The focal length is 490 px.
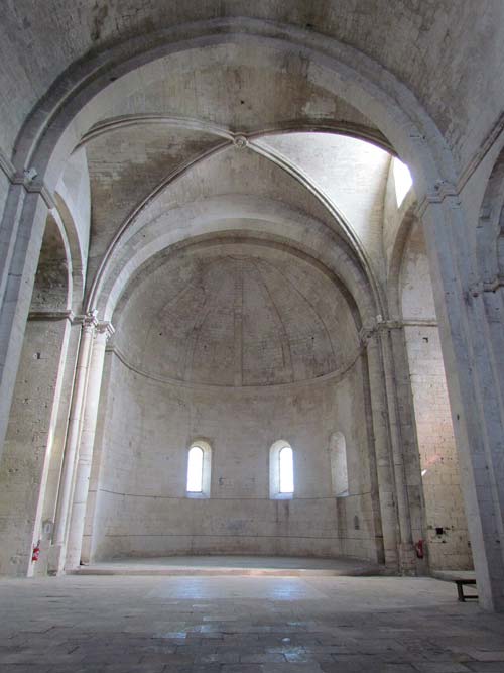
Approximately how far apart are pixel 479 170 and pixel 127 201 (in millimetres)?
10726

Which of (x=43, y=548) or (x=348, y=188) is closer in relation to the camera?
(x=43, y=548)

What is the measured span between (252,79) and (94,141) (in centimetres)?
492

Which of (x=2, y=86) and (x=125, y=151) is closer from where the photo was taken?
(x=2, y=86)

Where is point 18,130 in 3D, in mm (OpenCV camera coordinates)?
(-4305, -3793, 8961)

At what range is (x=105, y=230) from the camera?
15.6 metres

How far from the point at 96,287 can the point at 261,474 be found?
10.7 meters

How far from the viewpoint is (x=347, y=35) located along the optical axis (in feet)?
34.0

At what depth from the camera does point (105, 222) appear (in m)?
15.6

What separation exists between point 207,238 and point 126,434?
820cm

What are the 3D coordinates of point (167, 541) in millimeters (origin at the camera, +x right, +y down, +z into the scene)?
(-3287, 7990, 18969)

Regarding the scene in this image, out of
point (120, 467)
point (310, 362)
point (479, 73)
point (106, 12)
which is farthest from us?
point (310, 362)

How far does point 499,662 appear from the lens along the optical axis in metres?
4.55

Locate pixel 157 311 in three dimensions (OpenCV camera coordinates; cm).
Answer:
(-395, -106, 2036)

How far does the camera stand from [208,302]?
21.6m

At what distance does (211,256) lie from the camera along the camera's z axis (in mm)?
20266

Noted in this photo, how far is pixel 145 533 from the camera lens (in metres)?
18.4

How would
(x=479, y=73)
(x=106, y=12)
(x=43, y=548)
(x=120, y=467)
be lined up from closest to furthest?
(x=479, y=73) → (x=106, y=12) → (x=43, y=548) → (x=120, y=467)

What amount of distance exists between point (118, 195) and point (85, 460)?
8191 mm

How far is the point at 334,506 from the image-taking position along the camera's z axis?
1866cm

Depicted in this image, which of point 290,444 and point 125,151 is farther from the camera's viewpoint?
point 290,444

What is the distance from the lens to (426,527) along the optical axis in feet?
42.4

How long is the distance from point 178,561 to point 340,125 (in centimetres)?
1426
